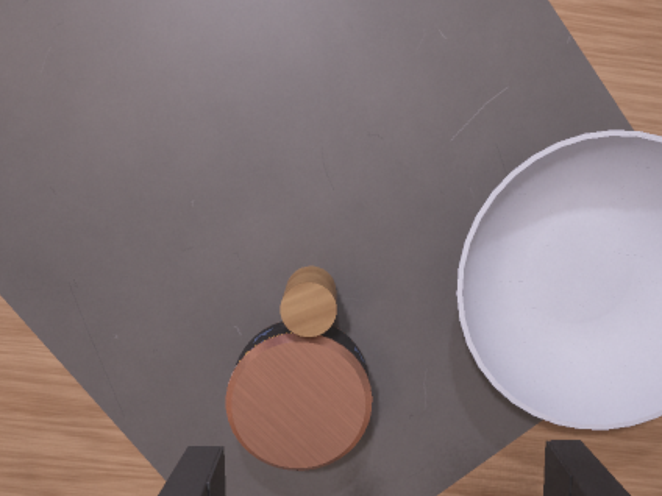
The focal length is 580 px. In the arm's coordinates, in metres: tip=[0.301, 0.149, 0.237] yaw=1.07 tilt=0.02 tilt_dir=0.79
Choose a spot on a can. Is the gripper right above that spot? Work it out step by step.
Can: at (298, 398)
Spot straight below the gripper: (352, 277)
Offset right in the image ≈ -0.033 m
Offset up in the image ≈ -0.061 m
Image right, in the arm's axes = (cos(yaw), sin(yaw)) = (cos(1.07), sin(1.07)) = (0.480, 0.877)
Image up, in the arm's axes = (-sin(yaw), cos(yaw)) = (-0.877, 0.480)
Move = offset right × image right + offset up × image up = -0.033 × (0.480, 0.877) + (-0.061) × (-0.877, 0.480) = (0.038, -0.058) m
New position = tip + move = (0.301, 0.149) + (0.038, -0.058) = (0.339, 0.091) m
Distance to move = √(0.038² + (-0.058)²) = 0.069 m
Lined up (within 0.02 m)? 0.069 ≥ 0.02, so no
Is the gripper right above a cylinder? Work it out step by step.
Cylinder: at (309, 301)
Spot straight below the gripper: (352, 277)
Offset right in the image ≈ -0.025 m
Offset up in the image ≈ -0.002 m
Image right, in the arm's axes = (cos(yaw), sin(yaw)) = (cos(1.07), sin(1.07)) = (0.480, 0.877)
Image up, in the arm's axes = (-sin(yaw), cos(yaw)) = (-0.877, 0.480)
Move = offset right × image right + offset up × image up = -0.025 × (0.480, 0.877) + (-0.002) × (-0.877, 0.480) = (-0.010, -0.023) m
New position = tip + move = (0.301, 0.149) + (-0.010, -0.023) = (0.291, 0.126) m
Distance to move = √((-0.010)² + (-0.023)²) = 0.025 m
Lined up (within 0.02 m)? 0.025 ≥ 0.02, so no
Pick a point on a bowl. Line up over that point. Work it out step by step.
Bowl: at (608, 279)
Spot straight below the gripper: (352, 277)
Offset right in the image ≈ 0.160 m
Offset up in the image ≈ -0.003 m
Image right, in the arm's axes = (cos(yaw), sin(yaw)) = (cos(1.07), sin(1.07)) = (0.480, 0.877)
Image up, in the arm's axes = (-sin(yaw), cos(yaw)) = (-0.877, 0.480)
Move = offset right × image right + offset up × image up = 0.160 × (0.480, 0.877) + (-0.003) × (-0.877, 0.480) = (0.079, 0.139) m
New position = tip + move = (0.301, 0.149) + (0.079, 0.139) = (0.380, 0.288) m
Distance to move = √(0.079² + 0.139²) = 0.160 m
Lined up before moving (within 0.02 m)? 0.160 ≥ 0.02, so no
